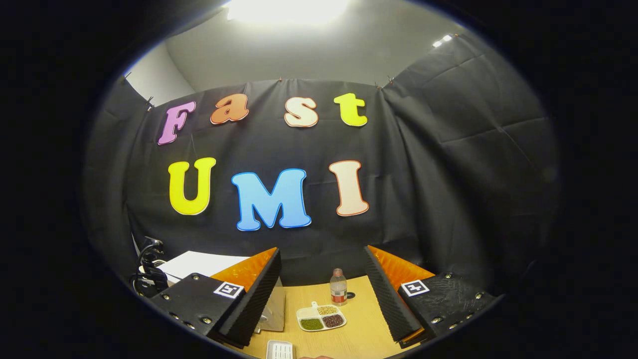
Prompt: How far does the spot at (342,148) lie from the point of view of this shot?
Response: 79.0 cm from the camera.

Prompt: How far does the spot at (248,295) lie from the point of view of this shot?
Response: 6.6 cm from the camera.

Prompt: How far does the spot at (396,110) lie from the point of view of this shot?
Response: 78.5 cm from the camera.

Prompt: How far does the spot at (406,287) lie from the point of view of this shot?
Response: 6.3 cm from the camera.

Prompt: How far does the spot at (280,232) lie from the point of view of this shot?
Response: 67.2 cm from the camera.

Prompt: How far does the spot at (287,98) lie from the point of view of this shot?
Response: 77.3 cm from the camera.

